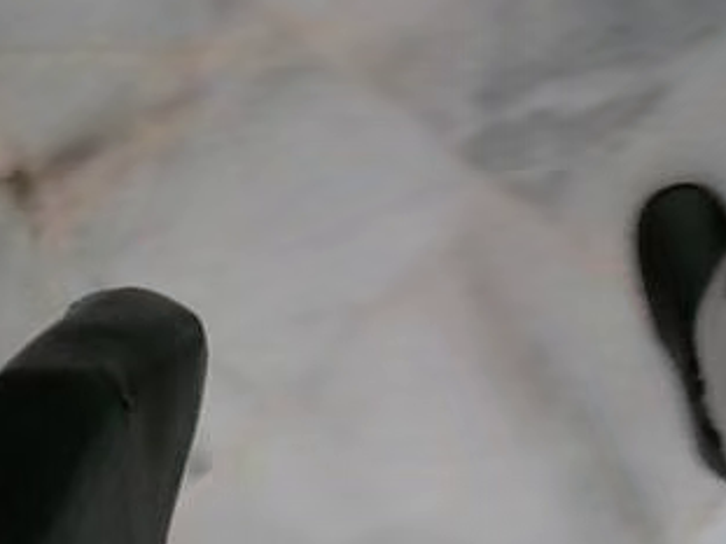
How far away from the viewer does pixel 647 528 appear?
0.608 metres

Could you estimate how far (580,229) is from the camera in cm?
61.2

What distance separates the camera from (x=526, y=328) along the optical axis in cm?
62.0

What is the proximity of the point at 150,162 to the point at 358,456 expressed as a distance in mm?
253

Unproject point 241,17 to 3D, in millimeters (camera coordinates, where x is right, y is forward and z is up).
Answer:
(-82, 651, 173)

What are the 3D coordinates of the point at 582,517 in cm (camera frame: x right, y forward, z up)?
(14.6, 61.8, -16.3)

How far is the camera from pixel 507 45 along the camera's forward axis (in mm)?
612

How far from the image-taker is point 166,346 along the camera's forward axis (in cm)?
9.1

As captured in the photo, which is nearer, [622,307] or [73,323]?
[73,323]

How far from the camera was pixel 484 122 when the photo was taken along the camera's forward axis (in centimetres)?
62.5

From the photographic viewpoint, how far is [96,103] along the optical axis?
27.05 inches

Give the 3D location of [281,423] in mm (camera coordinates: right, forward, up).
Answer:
(-57, 671, -107)

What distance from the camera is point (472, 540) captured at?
2.096 feet

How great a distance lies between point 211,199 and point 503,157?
0.678 ft

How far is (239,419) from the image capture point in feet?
2.232

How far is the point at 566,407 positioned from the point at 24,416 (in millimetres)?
571

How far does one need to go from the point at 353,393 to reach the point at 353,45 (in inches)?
9.24

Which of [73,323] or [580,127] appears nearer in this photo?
[73,323]

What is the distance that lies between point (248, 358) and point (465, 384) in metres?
0.156

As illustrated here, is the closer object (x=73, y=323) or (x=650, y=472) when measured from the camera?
(x=73, y=323)

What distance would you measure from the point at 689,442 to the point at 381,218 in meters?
0.253
